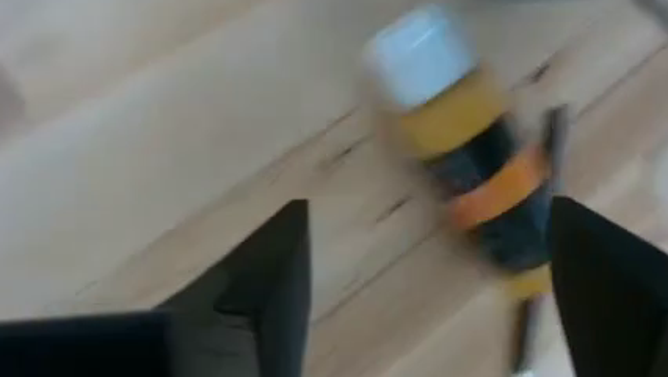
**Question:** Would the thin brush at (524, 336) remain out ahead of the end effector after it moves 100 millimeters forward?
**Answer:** No.

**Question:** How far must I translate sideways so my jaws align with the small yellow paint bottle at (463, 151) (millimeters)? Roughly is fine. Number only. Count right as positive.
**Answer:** 16

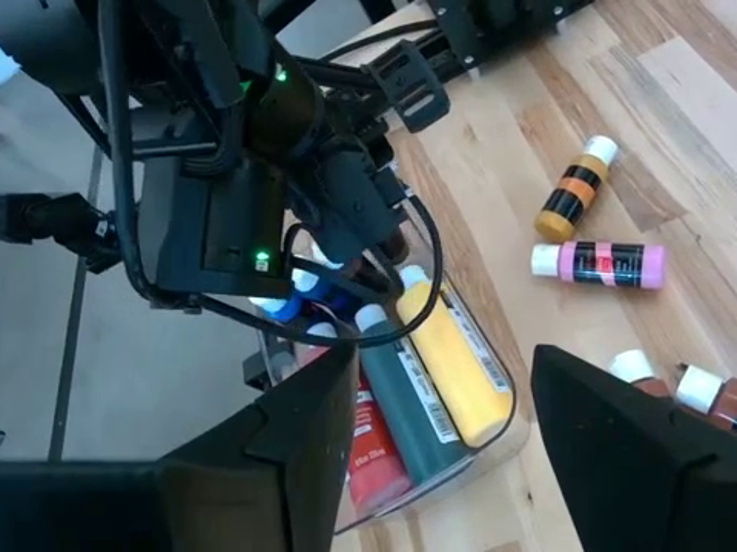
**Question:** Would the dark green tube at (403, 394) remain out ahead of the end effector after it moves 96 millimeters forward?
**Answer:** Yes.

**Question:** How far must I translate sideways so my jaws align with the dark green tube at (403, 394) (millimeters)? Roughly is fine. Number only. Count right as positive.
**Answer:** -8

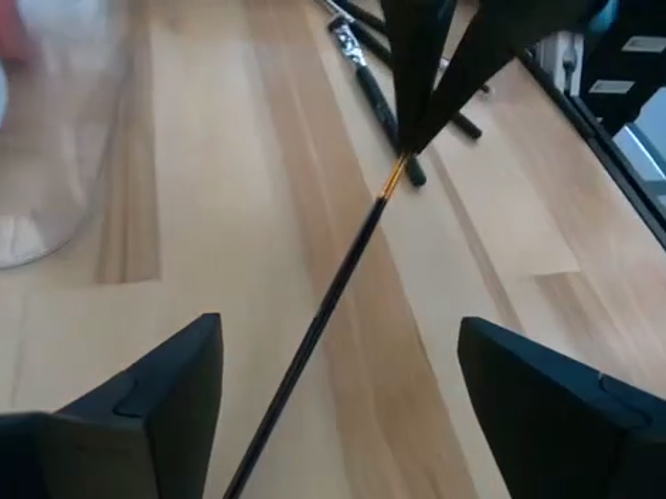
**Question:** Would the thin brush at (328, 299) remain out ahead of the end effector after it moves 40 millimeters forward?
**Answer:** Yes.

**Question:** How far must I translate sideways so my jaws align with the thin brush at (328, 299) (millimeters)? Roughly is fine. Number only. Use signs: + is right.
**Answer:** -6

